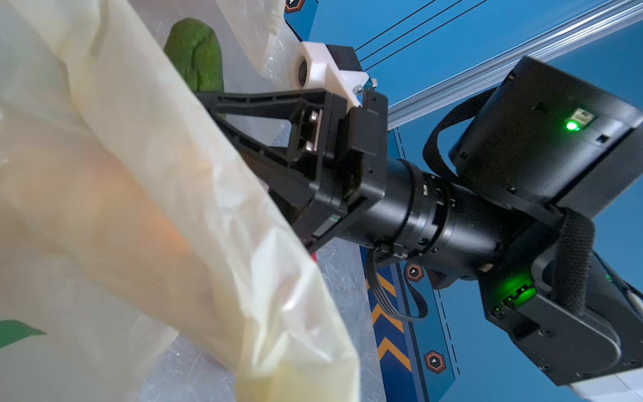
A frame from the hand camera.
Q: What's the camera's distance to pixel (405,70)? Answer in inches. Use a full sentence.
A: Seen from the camera, pixel (405,70) lies at a depth of 31in.
Q: Determine whether pixel (307,109) is positioned at a distance of less than 9in from the camera.
A: Yes.
Q: Find the distance between pixel (321,242) and pixel (579,182). Answer in inches. Use a full sentence.
A: Between pixel (321,242) and pixel (579,182), the distance is 5in.
Q: the depth at pixel (321,242)? Answer in inches. Use a full sentence.
A: Relative to the camera, pixel (321,242) sits at a depth of 7in.
Q: I'm trying to figure out if pixel (319,77) or pixel (579,182) is closer to the camera. Which? Use a full sentence.
A: Weighing pixel (319,77) against pixel (579,182) for camera distance, the nearer is pixel (579,182).
Q: Quick one: depth of pixel (364,17)? Answer in inches. Use a full sentence.
A: Pixel (364,17) has a depth from the camera of 25in.
